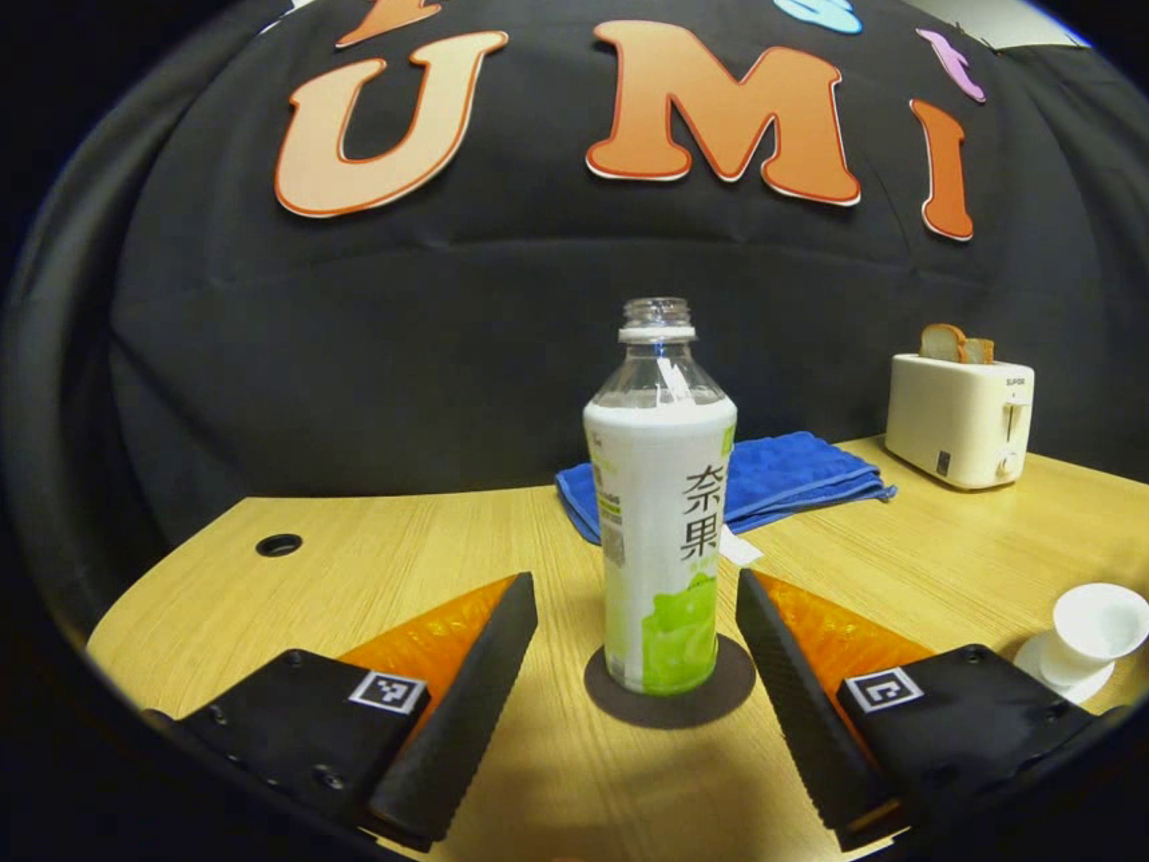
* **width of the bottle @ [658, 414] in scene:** 48 mm
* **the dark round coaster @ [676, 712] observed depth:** 165 mm
